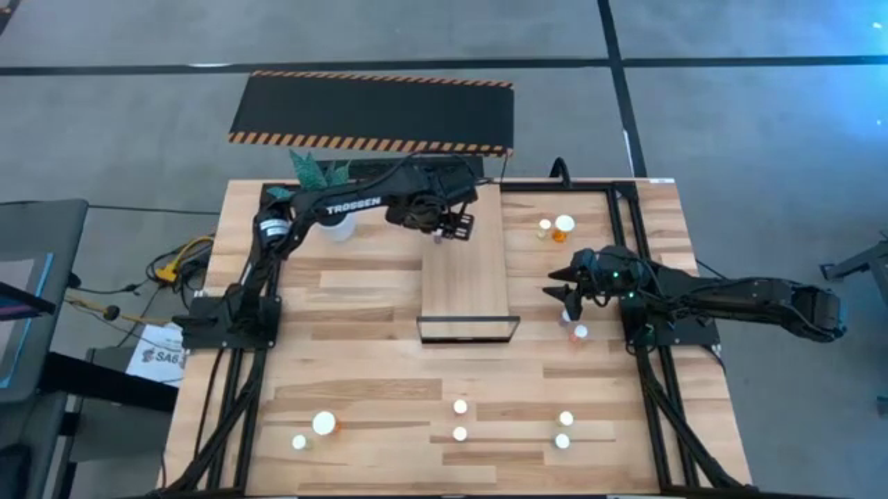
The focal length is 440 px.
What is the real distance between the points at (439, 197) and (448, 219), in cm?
15.0
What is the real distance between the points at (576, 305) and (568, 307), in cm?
1.7
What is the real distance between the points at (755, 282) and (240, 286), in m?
0.954
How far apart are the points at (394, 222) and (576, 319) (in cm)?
43.4
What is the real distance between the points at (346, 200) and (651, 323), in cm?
68.3
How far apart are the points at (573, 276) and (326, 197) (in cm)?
59.7
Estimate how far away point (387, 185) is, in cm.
74.8
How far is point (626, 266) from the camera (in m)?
0.840
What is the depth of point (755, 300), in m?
0.761
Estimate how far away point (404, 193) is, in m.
0.741
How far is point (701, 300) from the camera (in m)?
0.830
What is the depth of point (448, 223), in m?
0.923
